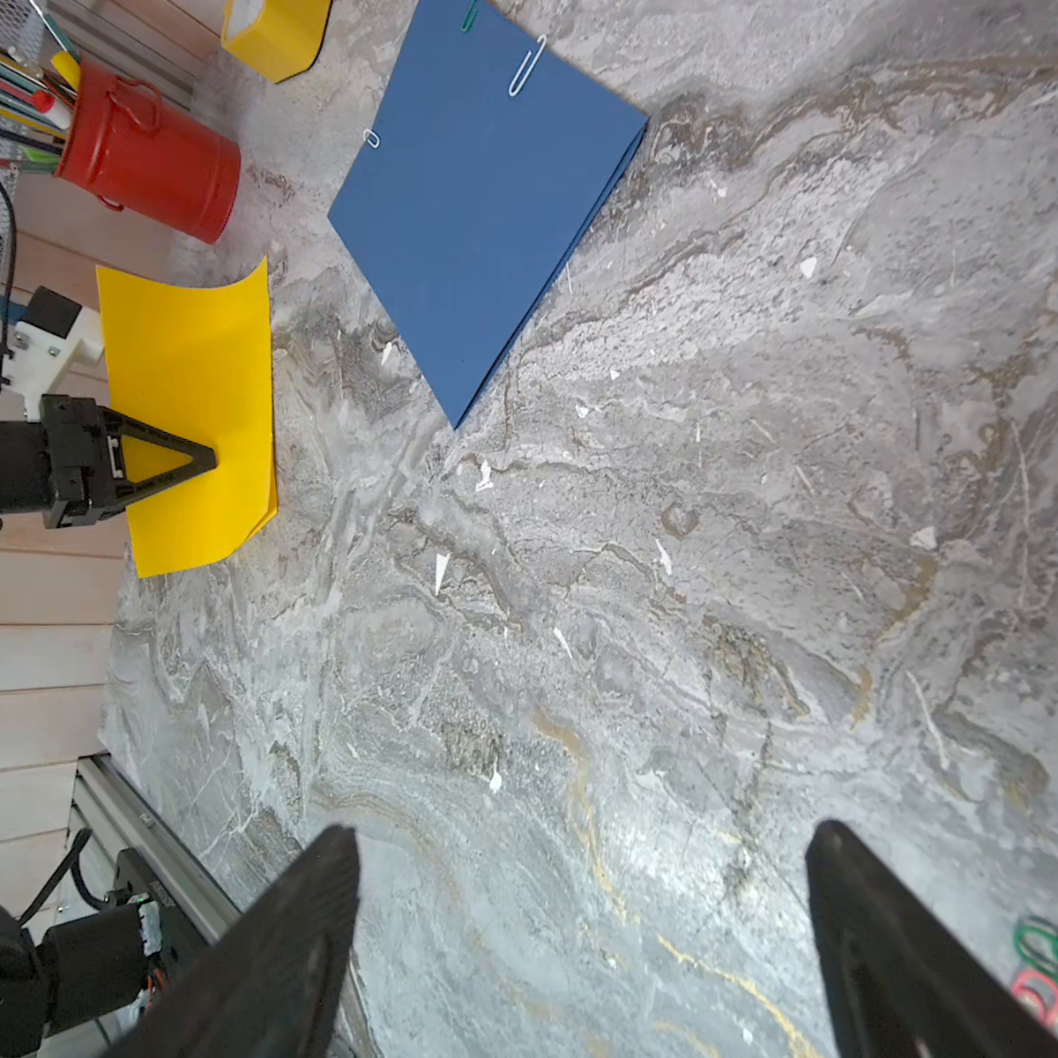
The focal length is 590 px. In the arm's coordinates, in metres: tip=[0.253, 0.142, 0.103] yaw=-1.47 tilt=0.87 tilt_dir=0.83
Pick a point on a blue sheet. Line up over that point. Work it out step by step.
Blue sheet: pixel (480, 201)
Spot straight below the gripper: (796, 754)
Error right in the image ≈ -0.135 m
Error up in the image ≈ 0.214 m
Image right, in the arm's axes = (cos(yaw), sin(yaw)) = (cos(-1.47), sin(-1.47)) = (0.101, -0.995)
Image up, in the arm's axes = (-sin(yaw), cos(yaw)) = (0.995, 0.101)
Move = error right · image right + error up · image up = -0.135 · (0.101, -0.995) + 0.214 · (0.995, 0.101) = (0.199, 0.156) m
New position = tip + move = (0.253, 0.142) + (0.199, 0.156) = (0.452, 0.298) m
Length of the move = √(0.199² + 0.156²) = 0.253 m
Lined up before the move (within 0.02 m)? 0.253 ≥ 0.02, so no
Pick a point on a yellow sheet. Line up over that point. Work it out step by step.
Yellow sheet: pixel (187, 367)
Spot straight below the gripper: (796, 754)
Error right in the image ≈ -0.400 m
Error up in the image ≈ 0.193 m
Image right, in the arm's axes = (cos(yaw), sin(yaw)) = (cos(-1.47), sin(-1.47)) = (0.101, -0.995)
Image up, in the arm's axes = (-sin(yaw), cos(yaw)) = (0.995, 0.101)
Move = error right · image right + error up · image up = -0.400 · (0.101, -0.995) + 0.193 · (0.995, 0.101) = (0.152, 0.417) m
New position = tip + move = (0.253, 0.142) + (0.152, 0.417) = (0.405, 0.559) m
Length of the move = √(0.152² + 0.417²) = 0.444 m
Lined up before the move (within 0.02 m)? 0.444 ≥ 0.02, so no
